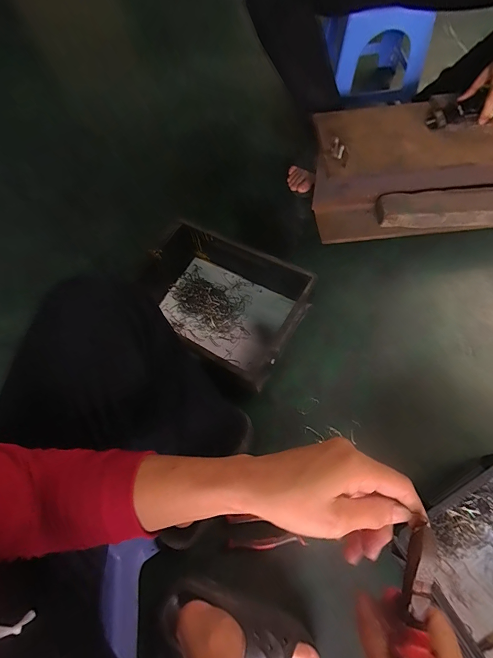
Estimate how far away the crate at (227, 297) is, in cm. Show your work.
Edges: (149, 255), (290, 337)
True span ≈ 34.6 cm
Span in pixels = sqrt((290 - 149)^2 + (337 - 255)^2) = 163 px
Focal length ≈ 330 px
Distance = focal length * true span / span in pixels = 330 * 34.6 / 163 = 70.0 cm
